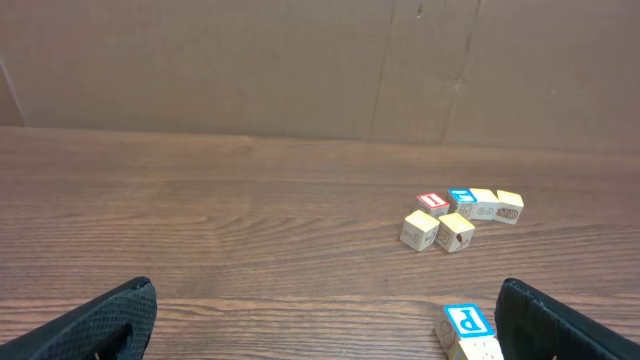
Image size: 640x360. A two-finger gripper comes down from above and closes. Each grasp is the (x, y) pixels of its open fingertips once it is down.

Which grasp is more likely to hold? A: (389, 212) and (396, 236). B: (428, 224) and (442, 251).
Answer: B

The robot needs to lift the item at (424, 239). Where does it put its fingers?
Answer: [[397, 239], [475, 244]]

